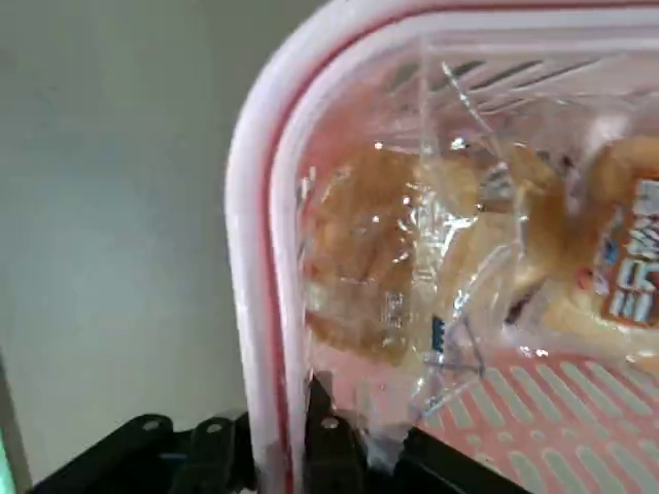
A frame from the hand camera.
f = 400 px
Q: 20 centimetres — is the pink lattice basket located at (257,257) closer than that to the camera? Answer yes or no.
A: Yes.
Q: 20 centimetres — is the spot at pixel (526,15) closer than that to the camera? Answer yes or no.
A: Yes.
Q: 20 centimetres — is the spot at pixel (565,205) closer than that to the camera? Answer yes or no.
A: No.
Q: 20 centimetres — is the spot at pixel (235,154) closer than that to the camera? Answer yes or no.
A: Yes.
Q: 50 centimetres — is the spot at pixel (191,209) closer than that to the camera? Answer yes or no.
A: Yes.
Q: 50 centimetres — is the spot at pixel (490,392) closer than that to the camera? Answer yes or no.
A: Yes.
